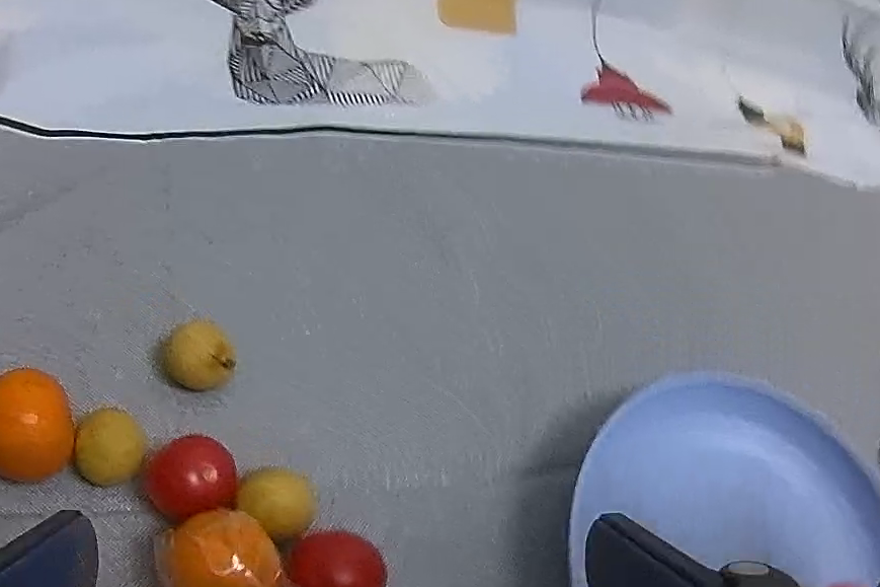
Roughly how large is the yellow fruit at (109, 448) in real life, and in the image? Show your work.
Physical span ≈ 2.7 cm
Opposite edges: (91, 412), (125, 480)
Apparent span = √((125 − 91)² + (480 − 412)²) = 76 px
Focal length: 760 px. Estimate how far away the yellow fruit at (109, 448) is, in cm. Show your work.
Distance from the camera = focal length × physical span / apparent span = 760 × 2.7 / 76 = 27.0 cm
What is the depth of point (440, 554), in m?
0.27
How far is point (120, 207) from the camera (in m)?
0.34
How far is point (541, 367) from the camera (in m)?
0.34
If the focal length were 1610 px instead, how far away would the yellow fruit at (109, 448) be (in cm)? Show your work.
Distance from the camera = focal length × physical span / apparent span = 1610 × 2.7 / 76 = 57.2 cm
